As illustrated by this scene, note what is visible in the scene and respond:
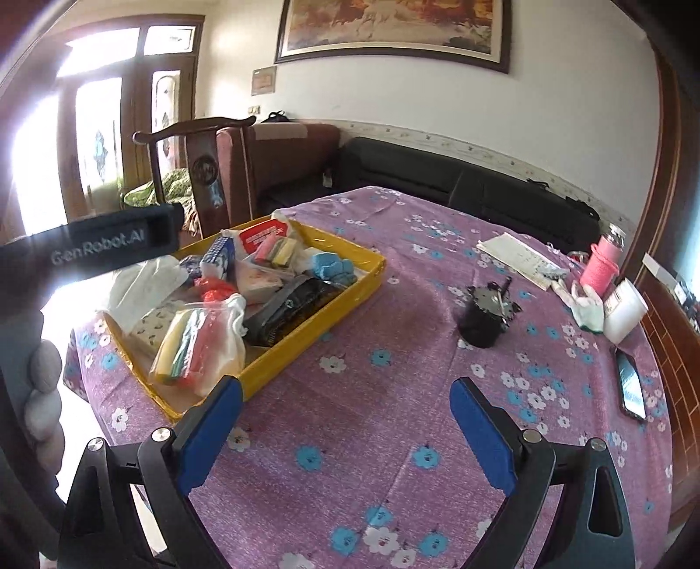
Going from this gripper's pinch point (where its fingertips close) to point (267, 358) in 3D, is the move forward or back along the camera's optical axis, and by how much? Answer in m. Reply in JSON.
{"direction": "forward", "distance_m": 0.081}

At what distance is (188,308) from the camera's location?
247 mm

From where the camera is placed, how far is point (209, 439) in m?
0.075

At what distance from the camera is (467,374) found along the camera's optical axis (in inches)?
10.57

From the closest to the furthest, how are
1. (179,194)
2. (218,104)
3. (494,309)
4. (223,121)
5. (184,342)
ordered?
(184,342)
(494,309)
(223,121)
(179,194)
(218,104)

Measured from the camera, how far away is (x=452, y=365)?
277mm

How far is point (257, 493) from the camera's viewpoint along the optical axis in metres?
0.154

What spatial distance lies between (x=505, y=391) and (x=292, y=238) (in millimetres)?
374

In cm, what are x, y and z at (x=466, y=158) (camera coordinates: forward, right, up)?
(147.2, 79.9, 95.6)

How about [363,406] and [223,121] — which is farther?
[223,121]

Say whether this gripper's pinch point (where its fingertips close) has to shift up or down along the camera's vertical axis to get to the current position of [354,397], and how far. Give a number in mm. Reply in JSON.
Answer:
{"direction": "down", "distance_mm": 50}

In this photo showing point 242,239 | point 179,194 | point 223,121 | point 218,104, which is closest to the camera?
point 242,239

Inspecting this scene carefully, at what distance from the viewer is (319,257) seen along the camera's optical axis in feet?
1.078

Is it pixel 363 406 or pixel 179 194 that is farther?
pixel 179 194

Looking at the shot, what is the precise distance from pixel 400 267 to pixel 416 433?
276 mm

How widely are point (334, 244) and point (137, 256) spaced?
0.345 meters

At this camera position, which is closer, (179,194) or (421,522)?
(421,522)

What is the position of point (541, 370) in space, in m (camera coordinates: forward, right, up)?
(0.275, 0.256, -0.089)

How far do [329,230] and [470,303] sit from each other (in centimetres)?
29.6

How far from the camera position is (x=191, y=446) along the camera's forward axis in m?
0.063

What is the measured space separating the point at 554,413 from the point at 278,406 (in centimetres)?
30.5

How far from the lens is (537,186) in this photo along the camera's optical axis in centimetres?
124.4

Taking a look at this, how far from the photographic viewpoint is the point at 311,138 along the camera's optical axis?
155.4 cm

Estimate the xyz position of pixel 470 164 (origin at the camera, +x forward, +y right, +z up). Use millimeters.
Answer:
(1388, 774, 859)

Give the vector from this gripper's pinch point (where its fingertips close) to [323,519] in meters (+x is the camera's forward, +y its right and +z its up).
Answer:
(0.017, -0.017, -0.119)

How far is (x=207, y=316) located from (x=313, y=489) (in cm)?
18.0

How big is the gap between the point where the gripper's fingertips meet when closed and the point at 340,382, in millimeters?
125
